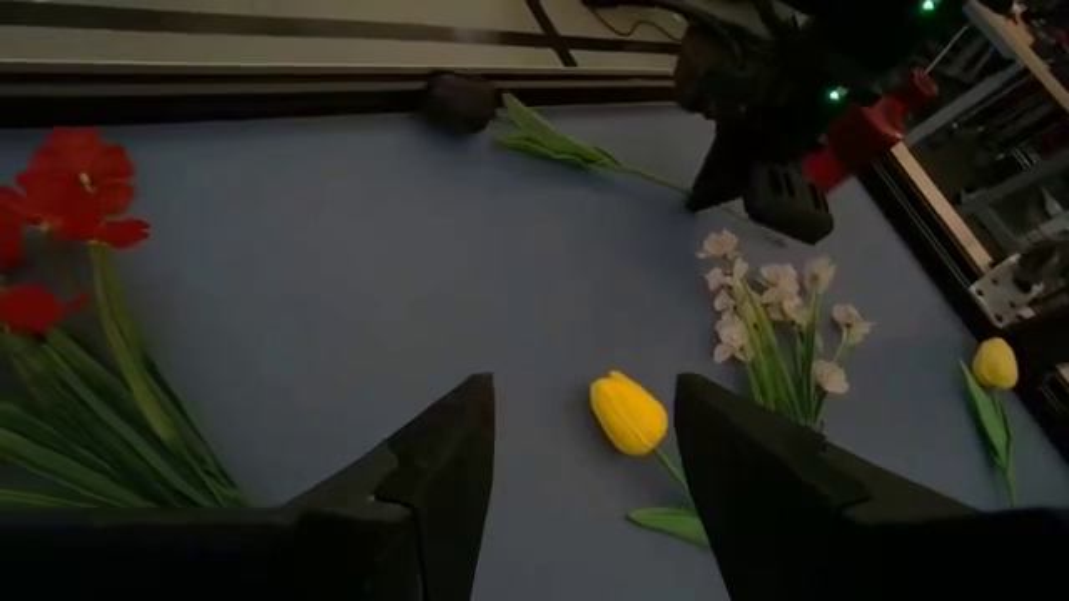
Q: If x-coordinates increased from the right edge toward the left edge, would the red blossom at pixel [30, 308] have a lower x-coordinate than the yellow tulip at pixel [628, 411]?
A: No
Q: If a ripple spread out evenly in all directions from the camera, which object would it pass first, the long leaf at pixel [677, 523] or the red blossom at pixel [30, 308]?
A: The red blossom
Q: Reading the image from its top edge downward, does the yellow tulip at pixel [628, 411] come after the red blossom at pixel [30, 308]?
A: Yes
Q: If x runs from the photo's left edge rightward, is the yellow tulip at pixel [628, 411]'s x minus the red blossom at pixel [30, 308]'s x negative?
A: No
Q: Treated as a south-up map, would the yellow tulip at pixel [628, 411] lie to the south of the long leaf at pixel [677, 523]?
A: Yes
